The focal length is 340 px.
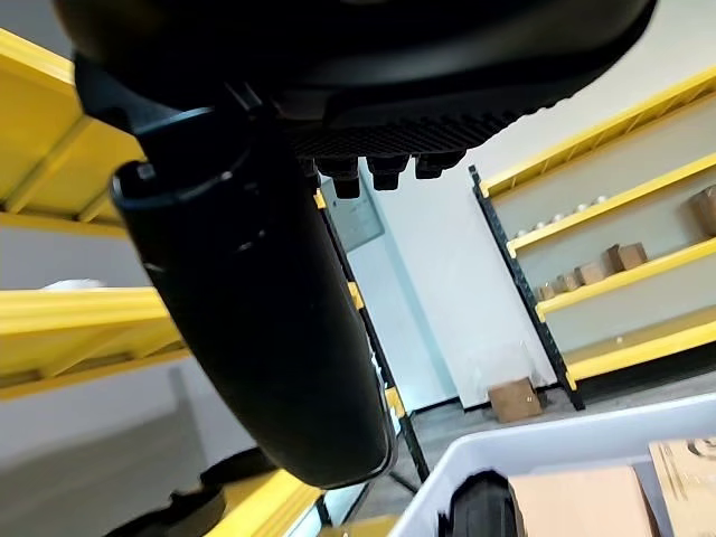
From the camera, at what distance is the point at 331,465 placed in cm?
9.6

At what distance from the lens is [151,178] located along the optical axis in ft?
0.198

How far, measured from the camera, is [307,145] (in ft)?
0.277

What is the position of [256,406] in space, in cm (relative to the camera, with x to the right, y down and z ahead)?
(-2.4, 3.0, 8.1)

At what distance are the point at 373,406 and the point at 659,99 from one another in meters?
2.117

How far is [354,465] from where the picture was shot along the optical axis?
0.098 metres

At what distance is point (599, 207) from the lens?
5.397 feet

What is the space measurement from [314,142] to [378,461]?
9.1cm

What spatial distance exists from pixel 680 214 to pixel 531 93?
2187mm

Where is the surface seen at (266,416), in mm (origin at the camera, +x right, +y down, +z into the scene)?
(-22, 33, 83)

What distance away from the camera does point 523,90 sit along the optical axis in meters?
0.063

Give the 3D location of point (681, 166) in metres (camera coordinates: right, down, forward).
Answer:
(1.565, -0.551, 1.616)

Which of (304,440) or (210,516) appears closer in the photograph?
(304,440)

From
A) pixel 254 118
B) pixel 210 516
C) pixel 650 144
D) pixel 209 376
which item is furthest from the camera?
pixel 650 144

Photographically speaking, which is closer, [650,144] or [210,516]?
[210,516]

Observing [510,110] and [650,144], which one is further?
[650,144]

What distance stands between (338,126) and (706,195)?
216.4 centimetres

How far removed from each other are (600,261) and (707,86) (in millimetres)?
879

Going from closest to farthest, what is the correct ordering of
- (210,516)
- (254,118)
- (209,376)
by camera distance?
(254,118) → (209,376) → (210,516)

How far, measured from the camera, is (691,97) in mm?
1541

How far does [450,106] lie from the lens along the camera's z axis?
68 millimetres

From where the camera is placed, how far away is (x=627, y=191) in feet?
5.607
